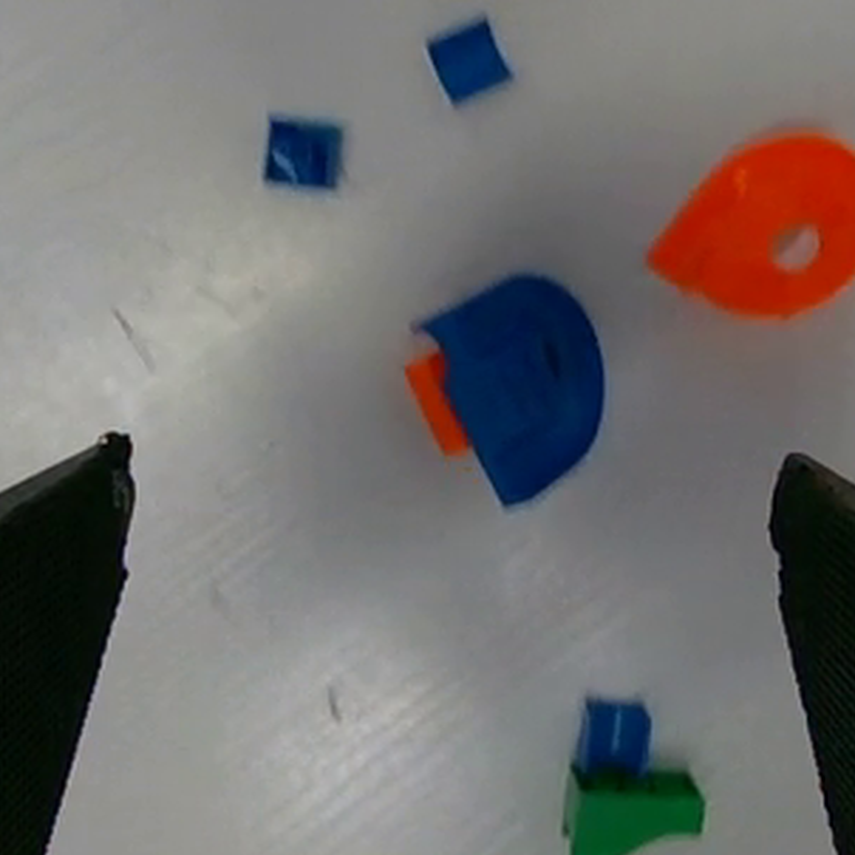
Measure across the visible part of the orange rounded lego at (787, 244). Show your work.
Actual size ~ 4.2 cm
Edges: (714, 171), (836, 293)
Size in pixels = sqrt((836 - 714)**2 + (293 - 171)**2) = 173 px
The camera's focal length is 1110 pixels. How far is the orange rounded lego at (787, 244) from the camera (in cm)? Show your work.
Depth = focal length * actual size / size in pixels = 1110 * 4.2 / 173 = 26.9 cm
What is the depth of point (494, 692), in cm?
27.8
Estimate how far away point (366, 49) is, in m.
0.265
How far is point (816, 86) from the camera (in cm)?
27.3
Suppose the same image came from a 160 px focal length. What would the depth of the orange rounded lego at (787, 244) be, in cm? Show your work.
Depth = focal length * actual size / size in pixels = 160 * 4.2 / 173 = 3.9 cm
